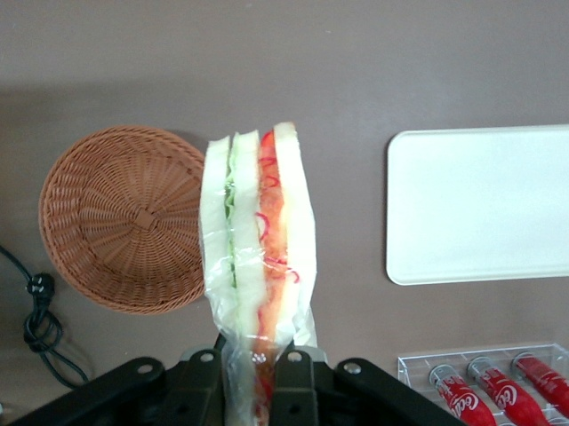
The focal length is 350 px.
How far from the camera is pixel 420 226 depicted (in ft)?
1.944

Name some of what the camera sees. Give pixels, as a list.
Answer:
- clear-wrapped triangular white-bread sandwich (257,249)

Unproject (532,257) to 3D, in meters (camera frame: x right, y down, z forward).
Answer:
(0.440, 0.072, 0.613)

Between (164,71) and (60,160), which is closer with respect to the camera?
(60,160)

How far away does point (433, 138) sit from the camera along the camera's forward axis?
0.568m

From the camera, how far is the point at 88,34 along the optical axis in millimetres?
519

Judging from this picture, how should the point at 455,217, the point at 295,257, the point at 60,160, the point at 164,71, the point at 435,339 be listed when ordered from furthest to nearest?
the point at 435,339 > the point at 455,217 > the point at 164,71 > the point at 60,160 > the point at 295,257

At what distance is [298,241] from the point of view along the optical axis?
0.441ft

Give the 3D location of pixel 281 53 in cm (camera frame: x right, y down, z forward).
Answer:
(-0.9, -25.7, 53.7)

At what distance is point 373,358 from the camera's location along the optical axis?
25.06 inches

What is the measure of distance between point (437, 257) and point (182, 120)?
0.490 m

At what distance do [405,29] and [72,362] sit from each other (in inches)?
31.28

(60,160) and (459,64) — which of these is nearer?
(60,160)

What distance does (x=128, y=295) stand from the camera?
55.8 centimetres

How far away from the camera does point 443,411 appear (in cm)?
9.0

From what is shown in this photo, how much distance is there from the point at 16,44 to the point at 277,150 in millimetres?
591

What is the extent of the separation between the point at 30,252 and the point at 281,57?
1.716ft

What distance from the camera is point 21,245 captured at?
570mm
